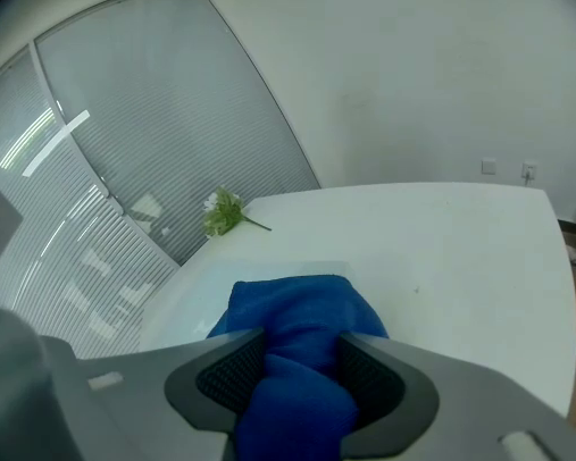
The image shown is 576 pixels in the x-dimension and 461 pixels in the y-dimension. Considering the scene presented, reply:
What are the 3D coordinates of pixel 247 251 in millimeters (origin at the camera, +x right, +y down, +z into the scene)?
(-89, 45, 370)

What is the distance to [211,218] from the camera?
0.527 m

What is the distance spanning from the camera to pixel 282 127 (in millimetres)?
1063

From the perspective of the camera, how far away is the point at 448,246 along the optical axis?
13.9 cm

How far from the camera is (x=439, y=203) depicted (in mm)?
188

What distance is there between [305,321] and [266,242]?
0.277 m

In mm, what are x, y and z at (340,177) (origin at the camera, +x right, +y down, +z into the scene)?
(371, -388, 1194)

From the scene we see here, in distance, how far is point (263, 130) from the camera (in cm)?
98.8

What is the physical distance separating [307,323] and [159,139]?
3.243ft

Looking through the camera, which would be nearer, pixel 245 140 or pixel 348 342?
pixel 348 342

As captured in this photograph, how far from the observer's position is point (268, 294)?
0.103 meters

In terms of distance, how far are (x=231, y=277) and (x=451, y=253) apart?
0.345 meters

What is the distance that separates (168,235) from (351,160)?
3.796ft

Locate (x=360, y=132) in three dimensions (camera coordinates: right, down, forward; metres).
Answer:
(0.435, -0.620, 0.949)

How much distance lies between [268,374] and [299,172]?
1199 mm

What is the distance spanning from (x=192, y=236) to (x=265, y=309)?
0.862 metres

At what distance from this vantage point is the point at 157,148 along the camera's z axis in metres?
0.683

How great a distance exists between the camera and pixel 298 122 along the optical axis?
1.080 meters

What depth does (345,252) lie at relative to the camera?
0.714ft

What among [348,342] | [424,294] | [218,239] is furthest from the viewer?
[218,239]

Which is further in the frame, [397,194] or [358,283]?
[397,194]

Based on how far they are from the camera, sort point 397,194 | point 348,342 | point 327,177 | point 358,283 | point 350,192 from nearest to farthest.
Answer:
point 348,342 < point 358,283 < point 397,194 < point 350,192 < point 327,177

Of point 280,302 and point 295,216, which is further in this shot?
point 295,216
